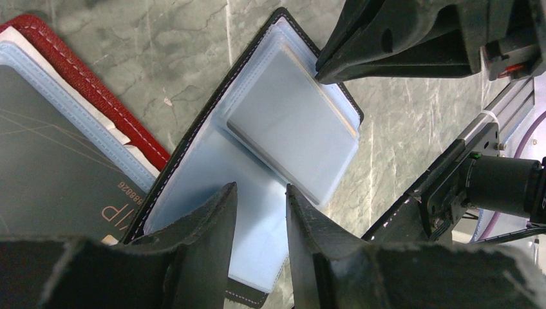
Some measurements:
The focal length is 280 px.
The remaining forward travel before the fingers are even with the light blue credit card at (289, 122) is 4 cm.
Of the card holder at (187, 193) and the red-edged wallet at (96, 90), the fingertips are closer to the card holder.
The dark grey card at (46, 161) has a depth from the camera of 10 cm.
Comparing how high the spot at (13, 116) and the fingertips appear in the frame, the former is higher.
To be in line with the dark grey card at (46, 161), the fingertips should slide 8 cm to the left.
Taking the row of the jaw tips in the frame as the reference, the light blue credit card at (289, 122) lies above it.
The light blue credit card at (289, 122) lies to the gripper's right.
